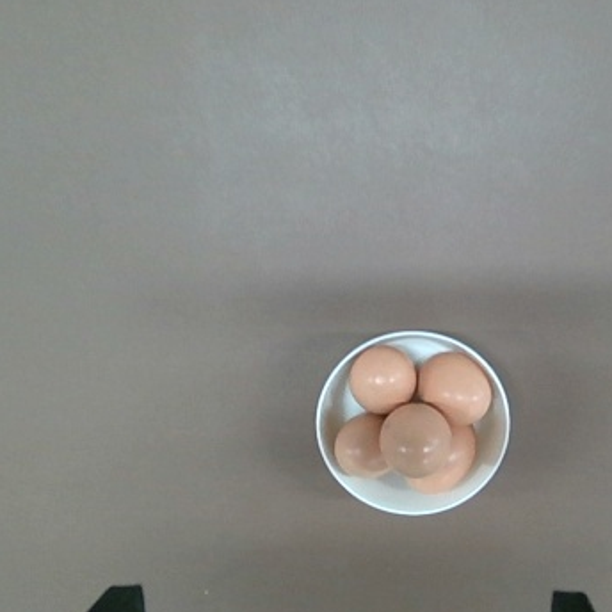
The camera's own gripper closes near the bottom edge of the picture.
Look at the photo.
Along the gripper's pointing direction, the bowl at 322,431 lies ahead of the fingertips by 10.4 in.
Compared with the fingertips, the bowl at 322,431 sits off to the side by 1.3 in left.
